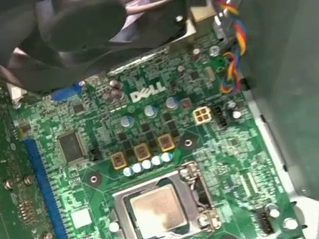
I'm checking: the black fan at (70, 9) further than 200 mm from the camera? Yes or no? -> No
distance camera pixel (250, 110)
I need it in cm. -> 21.1 cm
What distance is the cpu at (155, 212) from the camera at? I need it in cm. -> 19.9 cm
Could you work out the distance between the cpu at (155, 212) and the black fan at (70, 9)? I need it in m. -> 0.148 m
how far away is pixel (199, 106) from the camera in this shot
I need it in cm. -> 20.9 cm
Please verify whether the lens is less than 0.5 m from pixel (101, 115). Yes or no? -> Yes
